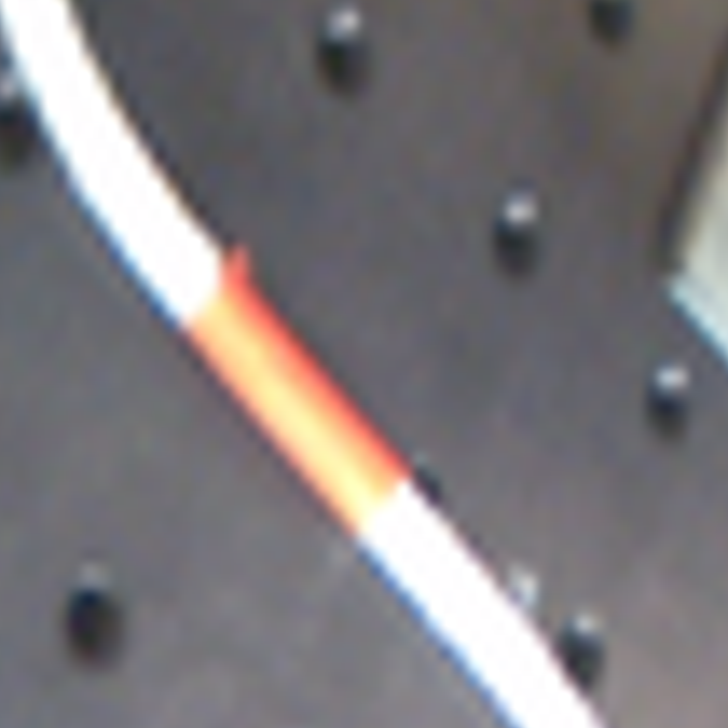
Between the spot at pixel (322, 61) and the spot at pixel (20, 638), what's closest to the camera?
Answer: the spot at pixel (20, 638)
Give me the depth of the spot at pixel (487, 6).
Answer: approximately 15.4 centimeters
Tell me if the spot at pixel (240, 515) is nearer to the camera than 6 centimeters. Return a boolean.
Answer: false
How far away from the viewer does the spot at pixel (446, 212) sit?
Answer: approximately 15.0 centimeters
Let me know the depth of the spot at pixel (103, 528).
Answer: approximately 13.1 centimeters
What is the distance between the camera and the spot at pixel (405, 432)?
Answer: approximately 14.7 centimeters
